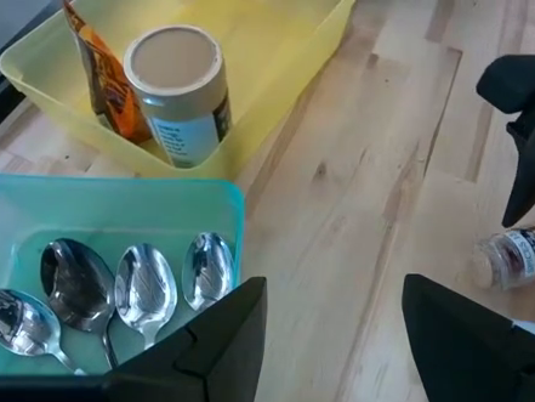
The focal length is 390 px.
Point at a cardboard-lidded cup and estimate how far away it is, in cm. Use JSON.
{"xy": [174, 61], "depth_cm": 23.3}
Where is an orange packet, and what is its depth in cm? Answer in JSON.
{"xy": [112, 96], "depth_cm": 27.9}
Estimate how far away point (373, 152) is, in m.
0.346
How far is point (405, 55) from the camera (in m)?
0.399
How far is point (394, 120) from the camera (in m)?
0.363
